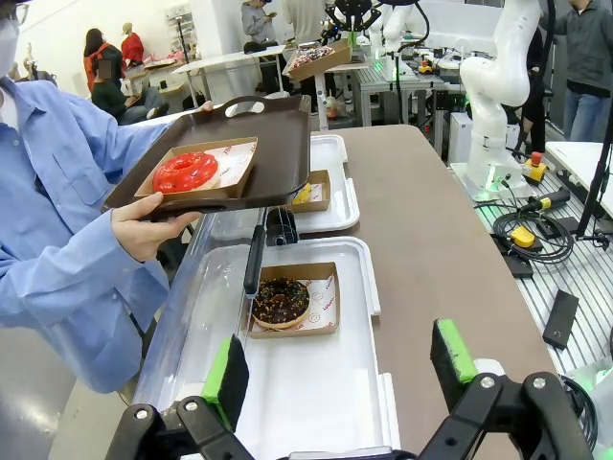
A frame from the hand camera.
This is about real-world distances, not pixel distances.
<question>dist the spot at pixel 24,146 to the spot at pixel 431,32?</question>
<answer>105.4 inches</answer>
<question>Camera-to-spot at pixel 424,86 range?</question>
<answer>86.9 inches</answer>
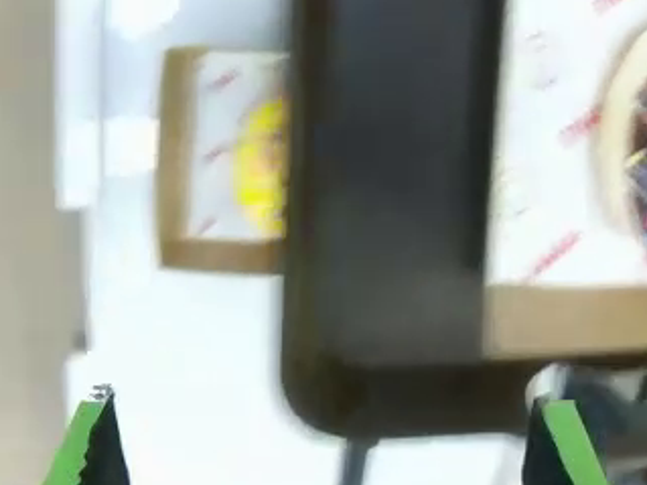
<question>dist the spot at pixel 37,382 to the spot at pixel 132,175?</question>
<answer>6.6 inches</answer>
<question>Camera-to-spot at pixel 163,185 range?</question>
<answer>16.6 inches</answer>
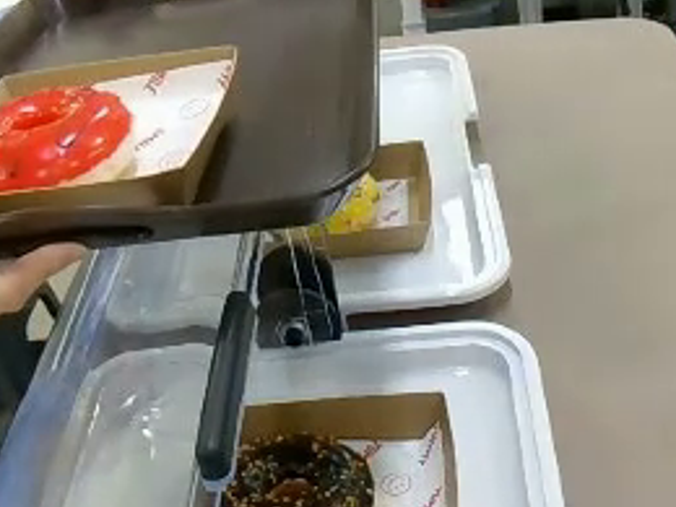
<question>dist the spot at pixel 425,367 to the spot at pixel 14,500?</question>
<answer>10.6 inches</answer>
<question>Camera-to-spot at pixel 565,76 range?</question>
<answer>38.5 inches</answer>
